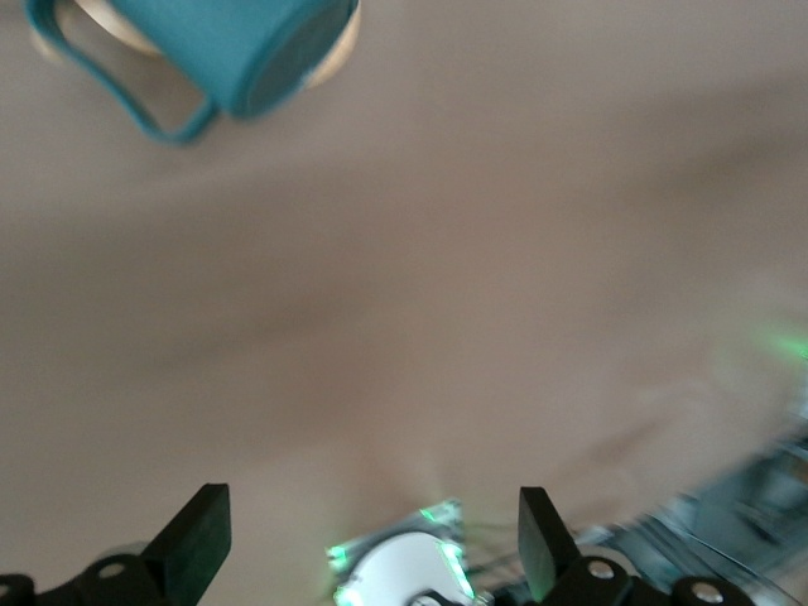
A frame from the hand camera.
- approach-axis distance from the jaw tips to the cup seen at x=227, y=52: 95 millimeters
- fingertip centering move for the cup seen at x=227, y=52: left by 80 millimeters, up by 183 millimeters
